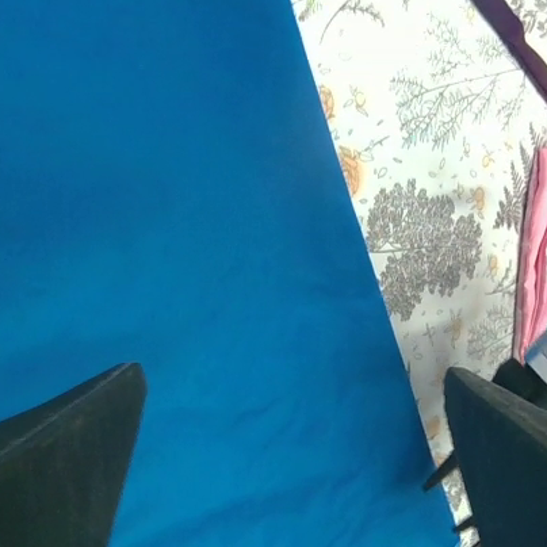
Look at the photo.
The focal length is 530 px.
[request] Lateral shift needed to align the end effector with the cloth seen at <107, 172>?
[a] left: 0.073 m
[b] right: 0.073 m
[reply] a
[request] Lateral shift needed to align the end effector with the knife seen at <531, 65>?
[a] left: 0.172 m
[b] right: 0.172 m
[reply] b
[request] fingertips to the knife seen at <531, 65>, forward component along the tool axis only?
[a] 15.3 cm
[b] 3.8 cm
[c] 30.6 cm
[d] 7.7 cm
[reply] c
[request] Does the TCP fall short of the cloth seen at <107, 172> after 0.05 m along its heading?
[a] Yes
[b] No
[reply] a
